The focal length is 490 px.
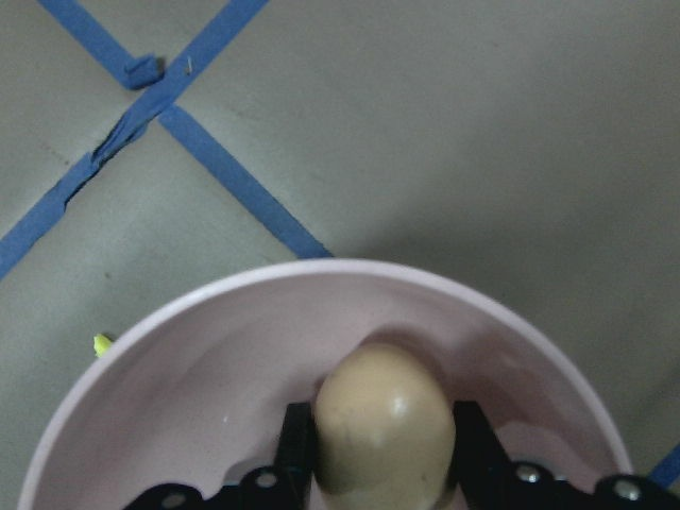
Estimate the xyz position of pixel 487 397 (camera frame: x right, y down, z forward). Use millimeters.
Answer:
(46, 47, 160)

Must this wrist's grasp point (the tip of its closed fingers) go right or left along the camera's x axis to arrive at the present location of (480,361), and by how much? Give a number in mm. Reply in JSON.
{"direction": "right", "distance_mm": 32}

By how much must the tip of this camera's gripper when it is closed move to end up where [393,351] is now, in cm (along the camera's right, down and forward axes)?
(0.3, -2.8, -0.7)

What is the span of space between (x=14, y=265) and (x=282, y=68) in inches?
4.74

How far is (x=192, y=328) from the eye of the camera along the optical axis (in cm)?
15.0

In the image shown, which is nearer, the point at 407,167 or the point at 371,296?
the point at 371,296

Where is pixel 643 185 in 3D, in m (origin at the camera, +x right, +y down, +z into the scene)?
(0.111, -0.026, 0.182)

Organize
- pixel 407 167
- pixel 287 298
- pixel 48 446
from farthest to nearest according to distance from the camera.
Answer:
pixel 407 167 > pixel 287 298 > pixel 48 446

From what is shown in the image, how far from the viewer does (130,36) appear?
0.571ft

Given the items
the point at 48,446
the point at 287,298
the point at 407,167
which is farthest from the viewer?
the point at 407,167

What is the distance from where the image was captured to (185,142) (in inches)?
6.96

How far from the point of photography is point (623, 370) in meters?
0.19

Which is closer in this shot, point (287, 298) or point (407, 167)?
point (287, 298)

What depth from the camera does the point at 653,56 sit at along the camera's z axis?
17.9cm

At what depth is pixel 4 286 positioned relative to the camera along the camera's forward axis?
0.584 ft

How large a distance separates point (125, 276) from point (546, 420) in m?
0.15

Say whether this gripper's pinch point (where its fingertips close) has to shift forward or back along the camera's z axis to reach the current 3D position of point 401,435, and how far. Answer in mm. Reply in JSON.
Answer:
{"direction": "back", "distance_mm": 24}

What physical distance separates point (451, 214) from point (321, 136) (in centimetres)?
5.5

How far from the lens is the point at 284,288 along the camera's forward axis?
153mm

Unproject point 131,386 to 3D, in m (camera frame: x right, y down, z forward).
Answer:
(-0.060, 0.037, 0.139)

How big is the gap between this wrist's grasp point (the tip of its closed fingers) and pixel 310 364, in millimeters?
33

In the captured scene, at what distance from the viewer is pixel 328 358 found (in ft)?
0.56

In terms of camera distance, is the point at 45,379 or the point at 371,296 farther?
the point at 45,379

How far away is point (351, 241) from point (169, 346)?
0.235ft

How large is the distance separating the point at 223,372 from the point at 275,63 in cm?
11.0

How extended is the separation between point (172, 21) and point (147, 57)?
0.02 m

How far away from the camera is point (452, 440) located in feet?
0.46
